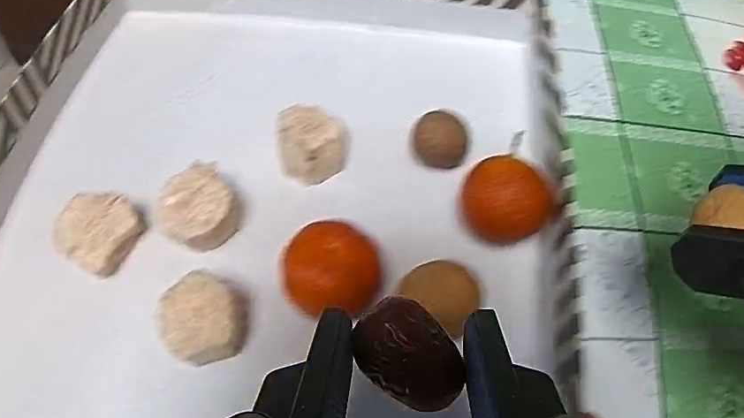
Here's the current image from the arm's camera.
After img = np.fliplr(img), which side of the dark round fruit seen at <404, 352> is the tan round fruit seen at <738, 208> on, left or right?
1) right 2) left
2

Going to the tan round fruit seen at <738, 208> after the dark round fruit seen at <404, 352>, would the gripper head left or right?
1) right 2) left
1

